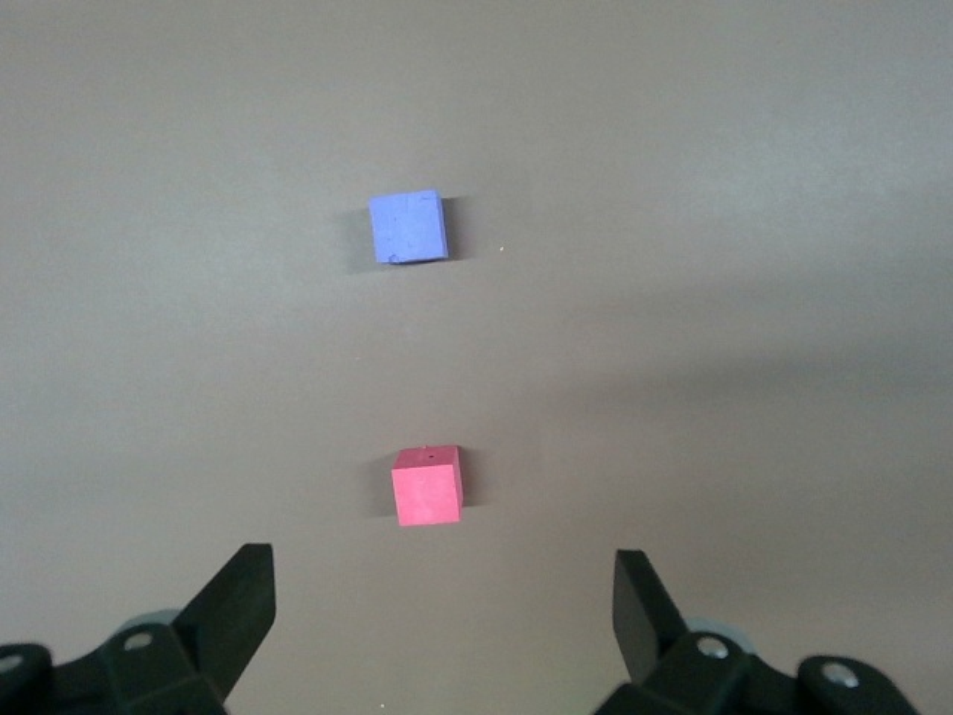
Prompt: If you spun the picture half a turn, which of the red-pink cube at 428,486 or the purple-blue cube at 405,227 would sit lower in the frame?
Response: the purple-blue cube

Prompt: If pixel rows were numbered from the bottom of the photo upward, which of the red-pink cube at 428,486 or the purple-blue cube at 405,227 would sit on a higher-numbered row?
Response: the purple-blue cube

